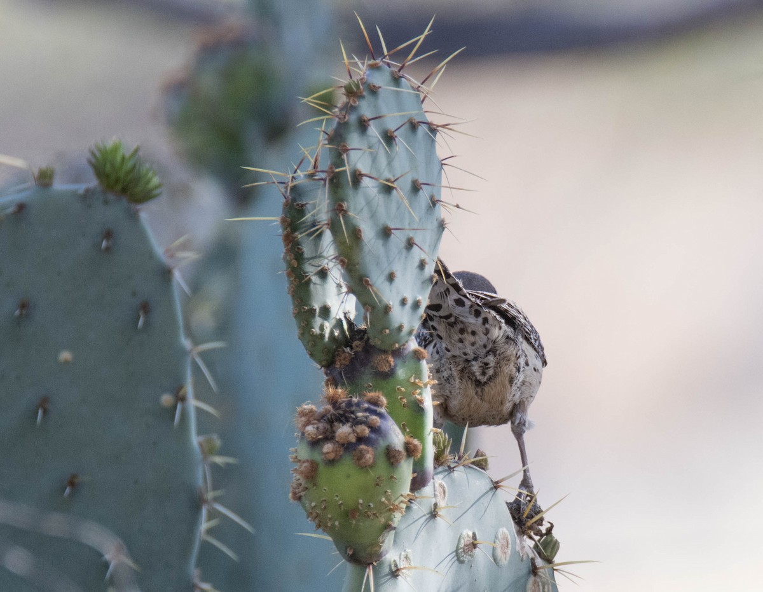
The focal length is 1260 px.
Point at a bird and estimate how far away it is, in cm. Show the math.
Pixel: (480, 357)
Opposite edges: (439, 259), (533, 495)
Apparent size = √((533 − 439)² + (495 − 259)²) = 254 px
Actual size ≈ 9.5 cm
Depth = focal length × actual size ÷ apparent size = 1260 × 9.5 ÷ 254 = 47.1 cm
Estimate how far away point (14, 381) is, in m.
0.368
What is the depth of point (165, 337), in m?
0.377
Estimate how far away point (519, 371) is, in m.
0.476
